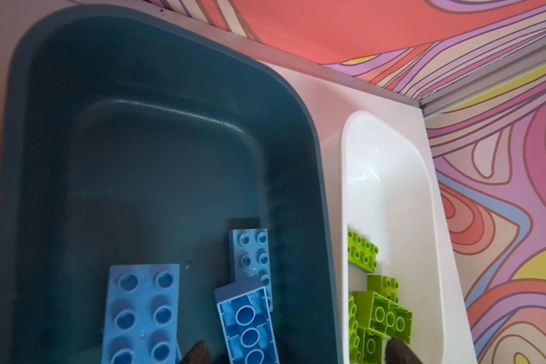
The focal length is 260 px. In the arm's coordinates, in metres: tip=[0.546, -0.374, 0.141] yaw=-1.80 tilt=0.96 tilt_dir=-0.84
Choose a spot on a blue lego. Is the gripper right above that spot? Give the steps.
Blue lego: at (248, 334)
Where the gripper would land: (186, 325)
Error right in the image ≈ 0.031 m
Error up in the image ≈ -0.005 m
Image right, in the arm's axes = (cos(yaw), sin(yaw)) = (cos(-1.80), sin(-1.80)) = (-0.227, -0.974)
Image up, in the arm's axes = (-sin(yaw), cos(yaw)) = (0.974, -0.227)
Move = error right × image right + error up × image up = 0.031 × (-0.227, -0.974) + (-0.005) × (0.974, -0.227) = (-0.012, -0.029) m
Target = tip + move = (0.546, -0.374) + (-0.012, -0.029) = (0.534, -0.403) m
Distance to move = √((-0.012)² + (-0.029)²) = 0.031 m
Lined up (within 0.02 m)? 0.031 ≥ 0.02, so no
